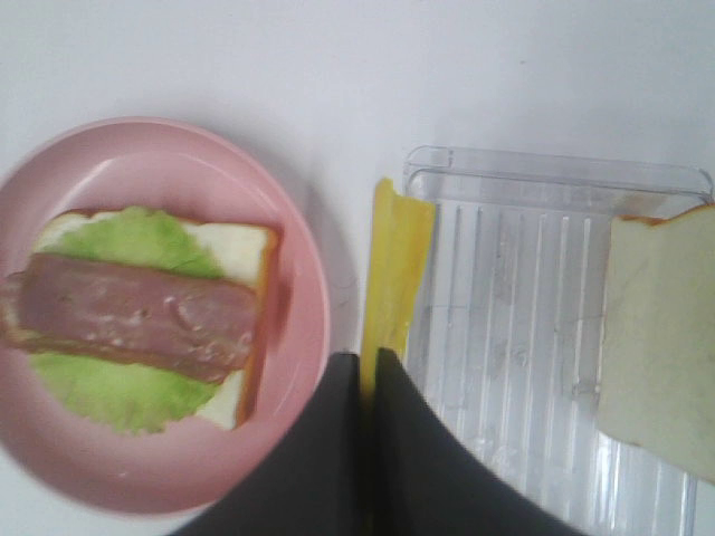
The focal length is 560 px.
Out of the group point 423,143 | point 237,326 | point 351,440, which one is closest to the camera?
point 351,440

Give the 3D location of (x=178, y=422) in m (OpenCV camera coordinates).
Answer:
(-0.098, 0.096, 0.309)

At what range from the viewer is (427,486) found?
71 mm

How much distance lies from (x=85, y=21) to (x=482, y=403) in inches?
12.39

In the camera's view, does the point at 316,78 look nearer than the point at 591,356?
No

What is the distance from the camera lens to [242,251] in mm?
290

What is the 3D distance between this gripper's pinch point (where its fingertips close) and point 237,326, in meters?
0.17

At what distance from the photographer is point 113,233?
0.966 ft

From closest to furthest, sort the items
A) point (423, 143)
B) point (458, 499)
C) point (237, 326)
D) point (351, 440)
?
point (458, 499) < point (351, 440) < point (237, 326) < point (423, 143)

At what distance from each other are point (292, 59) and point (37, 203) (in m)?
0.16

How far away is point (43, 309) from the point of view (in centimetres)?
29.2

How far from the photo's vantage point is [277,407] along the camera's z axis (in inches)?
11.72

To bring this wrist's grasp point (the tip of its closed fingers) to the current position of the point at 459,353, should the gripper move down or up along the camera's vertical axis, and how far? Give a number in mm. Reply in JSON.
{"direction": "down", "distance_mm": 25}

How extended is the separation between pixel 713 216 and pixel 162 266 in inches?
9.70

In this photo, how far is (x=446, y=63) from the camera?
306 mm

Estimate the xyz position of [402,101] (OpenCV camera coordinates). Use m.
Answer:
(0.025, -0.081, 0.308)

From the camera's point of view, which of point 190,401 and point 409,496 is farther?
point 190,401

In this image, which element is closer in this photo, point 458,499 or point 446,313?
point 458,499

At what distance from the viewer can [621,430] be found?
257mm

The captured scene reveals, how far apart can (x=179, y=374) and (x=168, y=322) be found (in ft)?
0.09

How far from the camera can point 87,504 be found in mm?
289

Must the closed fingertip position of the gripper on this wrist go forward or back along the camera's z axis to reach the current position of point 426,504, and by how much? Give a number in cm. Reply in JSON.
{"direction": "back", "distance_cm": 5.4}

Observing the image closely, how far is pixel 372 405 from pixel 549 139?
0.773ft

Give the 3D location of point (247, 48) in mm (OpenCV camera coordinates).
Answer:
(-63, -114, 321)

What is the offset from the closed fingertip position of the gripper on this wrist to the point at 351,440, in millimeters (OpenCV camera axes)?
(-1, -1, -33)

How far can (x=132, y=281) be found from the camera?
289 mm

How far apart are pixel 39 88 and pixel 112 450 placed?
0.21 metres
